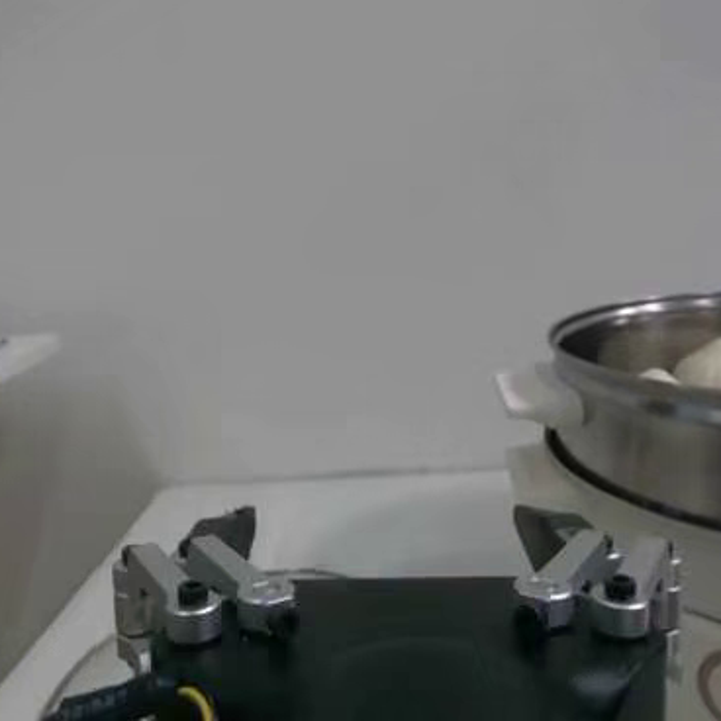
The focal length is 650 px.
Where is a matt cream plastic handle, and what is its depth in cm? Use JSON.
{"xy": [535, 396], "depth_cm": 39.6}
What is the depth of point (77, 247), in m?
0.728
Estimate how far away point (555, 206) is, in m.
0.685
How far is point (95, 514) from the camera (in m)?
0.815
